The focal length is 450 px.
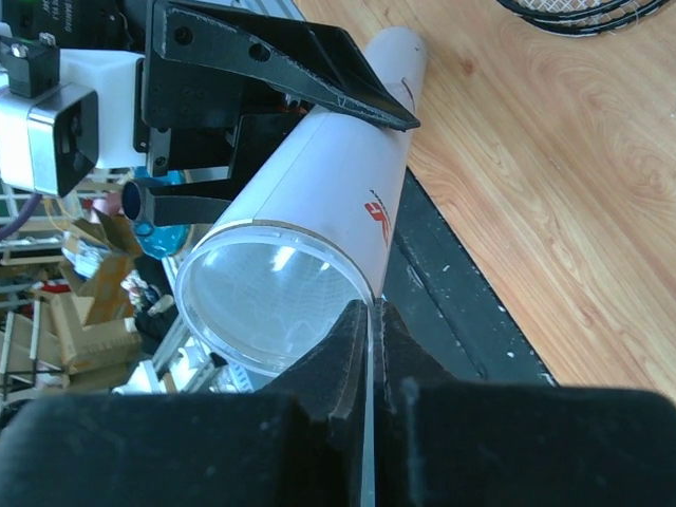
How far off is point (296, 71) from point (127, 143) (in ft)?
0.325

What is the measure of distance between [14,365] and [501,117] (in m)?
3.651

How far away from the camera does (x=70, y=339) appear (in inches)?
120.63

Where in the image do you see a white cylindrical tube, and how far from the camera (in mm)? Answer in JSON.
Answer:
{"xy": [333, 200], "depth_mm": 154}

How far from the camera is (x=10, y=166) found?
197 millimetres

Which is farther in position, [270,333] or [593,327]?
[593,327]

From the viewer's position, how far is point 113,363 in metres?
3.276

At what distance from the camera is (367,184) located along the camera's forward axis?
17.3cm

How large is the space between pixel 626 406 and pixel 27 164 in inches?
8.94

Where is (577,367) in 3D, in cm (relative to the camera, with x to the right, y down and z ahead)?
(20.7, 9.8, 37.6)

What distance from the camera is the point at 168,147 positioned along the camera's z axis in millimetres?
248

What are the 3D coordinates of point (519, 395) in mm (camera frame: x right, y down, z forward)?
(13, 11, 33)

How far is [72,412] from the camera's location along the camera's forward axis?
0.035 m

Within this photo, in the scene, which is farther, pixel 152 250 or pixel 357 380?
pixel 152 250

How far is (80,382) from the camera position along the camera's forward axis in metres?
3.272

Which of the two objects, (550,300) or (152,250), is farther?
(152,250)

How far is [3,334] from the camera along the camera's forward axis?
3.266 m

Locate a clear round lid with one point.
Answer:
(263, 290)

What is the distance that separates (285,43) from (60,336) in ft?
11.677
